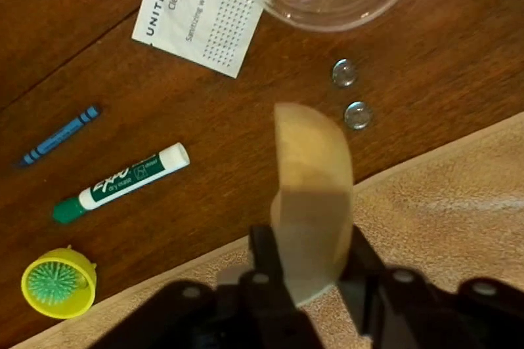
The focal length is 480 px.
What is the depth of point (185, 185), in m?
0.392
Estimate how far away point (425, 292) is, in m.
0.121
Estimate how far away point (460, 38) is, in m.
0.338
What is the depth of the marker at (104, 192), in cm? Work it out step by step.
True size ≈ 12.5 cm
Edge pixels: (52, 219), (186, 152)
Size in pixels = √((186 - 52)² + (219 - 152)²) = 150 px
Depth = focal length · true size / size in pixels = 480 · 12.5 / 150 = 40.0 cm
